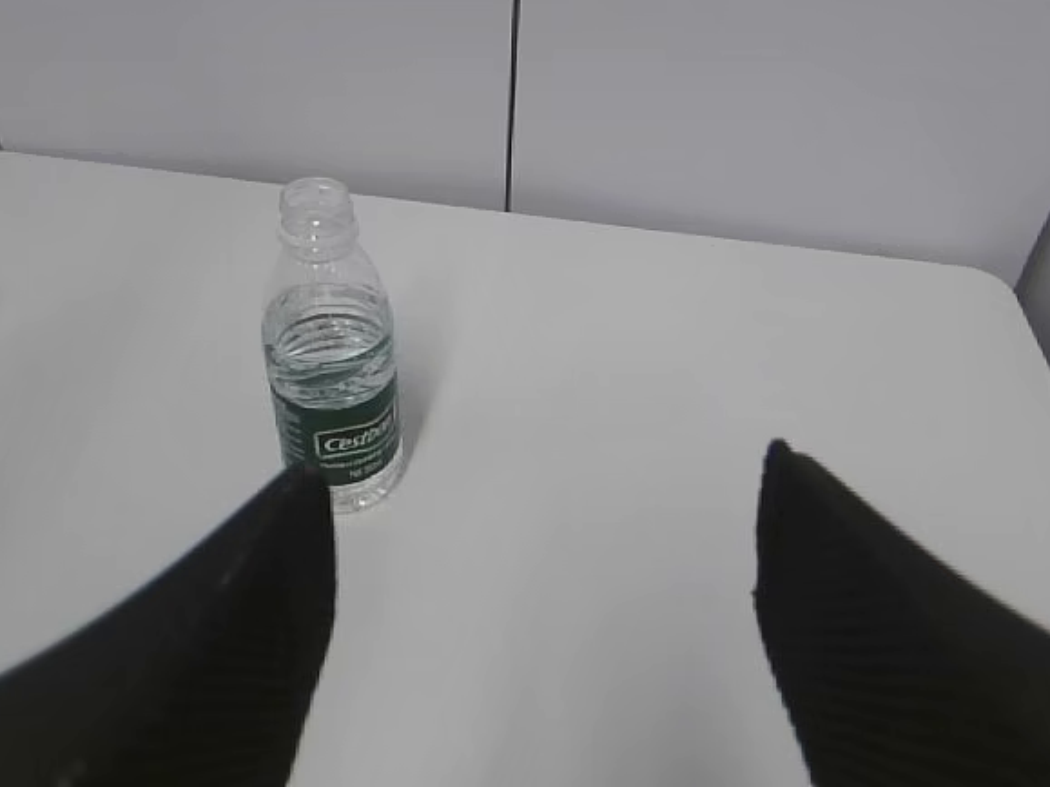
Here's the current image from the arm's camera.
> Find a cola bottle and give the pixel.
No cola bottle visible.
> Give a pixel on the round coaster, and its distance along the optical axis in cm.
No round coaster visible.
